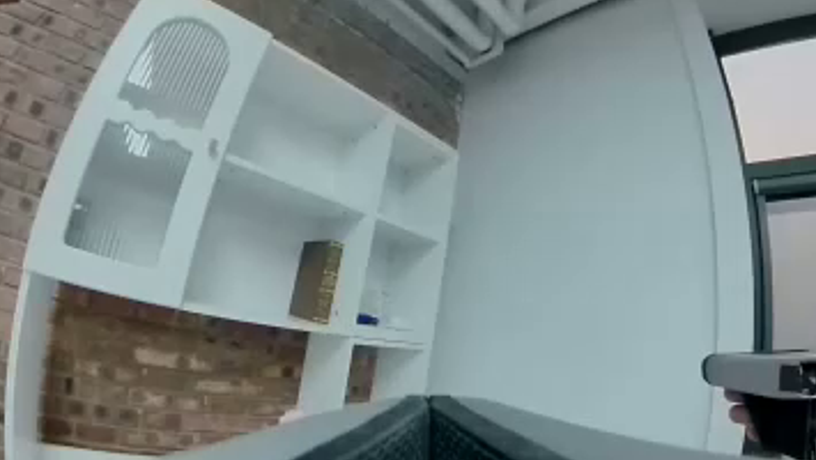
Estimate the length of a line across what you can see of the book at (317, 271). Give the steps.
Actual span ~ 22.6 cm
Opposite edges: (308, 321), (324, 240)
Span in the image = sqrt((324 - 308)**2 + (321 - 240)**2) = 83 px
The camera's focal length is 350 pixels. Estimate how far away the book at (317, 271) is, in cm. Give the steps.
Depth = focal length * actual span / span in the image = 350 * 22.6 / 83 = 95.3 cm
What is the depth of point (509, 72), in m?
1.607
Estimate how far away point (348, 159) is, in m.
1.094
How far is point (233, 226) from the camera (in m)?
0.885
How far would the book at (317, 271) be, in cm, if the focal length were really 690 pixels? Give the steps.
Depth = focal length * actual span / span in the image = 690 * 22.6 / 83 = 187.9 cm
